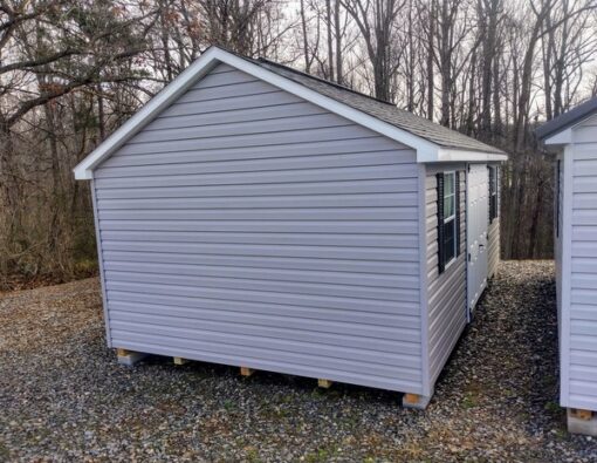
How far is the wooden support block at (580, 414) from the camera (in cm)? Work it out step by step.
Endpoints: (570, 411), (593, 415)
Actual size ≈ 18.8 cm
Size in pixels = √((593 − 570)² + (415 − 411)²) = 23 px
Focal length ≈ 490 px
Depth = focal length × actual size / size in pixels = 490 × 18.8 / 23 = 400.5 cm
